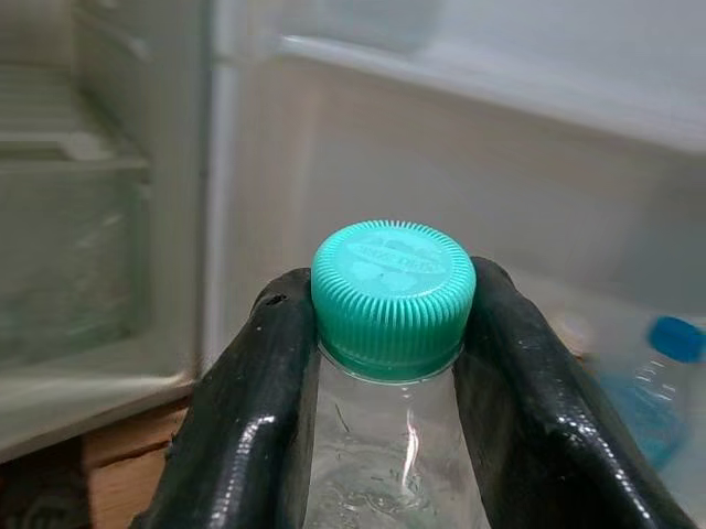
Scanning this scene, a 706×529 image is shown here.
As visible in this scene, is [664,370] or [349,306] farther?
[664,370]

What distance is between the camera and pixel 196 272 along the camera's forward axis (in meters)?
0.411

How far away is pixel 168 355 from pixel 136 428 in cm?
8.4

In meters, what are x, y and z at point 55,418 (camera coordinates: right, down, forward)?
(-0.286, 0.153, 0.429)

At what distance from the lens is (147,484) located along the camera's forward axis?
0.445 metres

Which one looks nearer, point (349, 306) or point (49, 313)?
point (349, 306)

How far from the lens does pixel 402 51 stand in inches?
10.05

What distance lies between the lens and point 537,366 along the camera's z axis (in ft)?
0.206

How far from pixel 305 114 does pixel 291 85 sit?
0.021 meters

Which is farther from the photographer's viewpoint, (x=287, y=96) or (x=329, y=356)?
(x=287, y=96)

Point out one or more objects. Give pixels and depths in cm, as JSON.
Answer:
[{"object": "teal cap", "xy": [395, 289], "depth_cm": 7.7}]

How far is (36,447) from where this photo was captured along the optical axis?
429 millimetres

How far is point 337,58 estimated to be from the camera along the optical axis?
0.242 meters

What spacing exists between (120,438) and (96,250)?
200mm

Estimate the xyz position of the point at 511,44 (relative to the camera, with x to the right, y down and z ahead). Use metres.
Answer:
(0.084, -0.114, 0.238)

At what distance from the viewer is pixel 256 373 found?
6.2 centimetres

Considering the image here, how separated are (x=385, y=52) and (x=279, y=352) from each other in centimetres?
23.4

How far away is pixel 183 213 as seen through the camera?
1.307 feet
